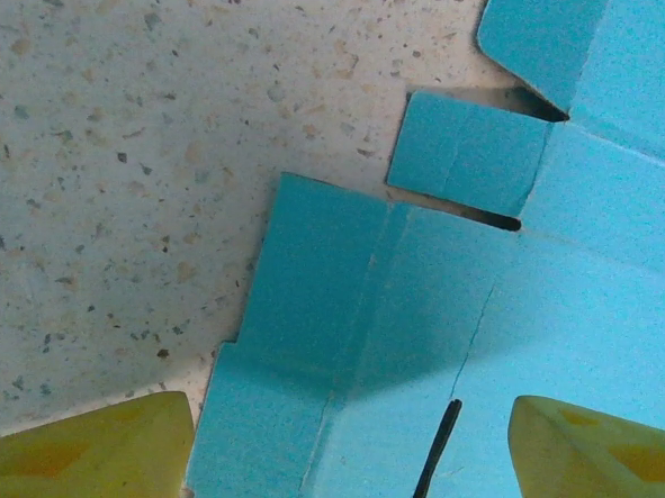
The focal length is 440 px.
1. Could you estimate how far the spot at 65,98 is from the camera? Measure in centimeters.
9.1 centimeters
2. Calculate the distance from the spot at 65,98 to the spot at 506,315. Measure in centimeters.
11.0 centimeters
3. Need depth of the spot at 506,315 from the camera. Measure in centimeters.
10.7 centimeters
